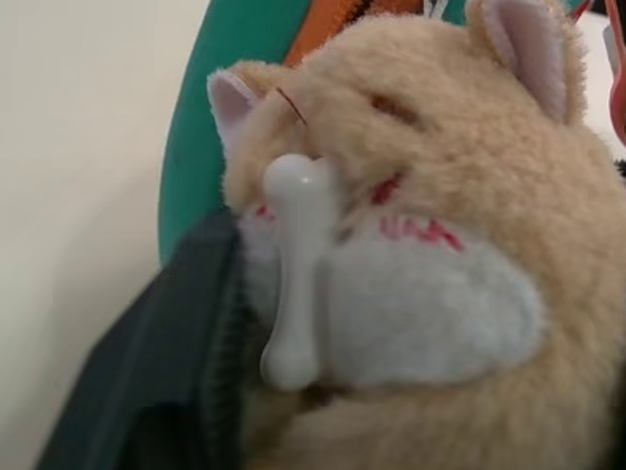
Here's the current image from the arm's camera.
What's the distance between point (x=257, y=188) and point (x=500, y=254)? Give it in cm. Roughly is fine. 3 cm
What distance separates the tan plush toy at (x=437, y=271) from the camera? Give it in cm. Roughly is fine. 7 cm
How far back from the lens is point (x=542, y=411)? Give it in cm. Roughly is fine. 6 cm
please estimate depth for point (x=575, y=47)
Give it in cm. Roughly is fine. 7 cm
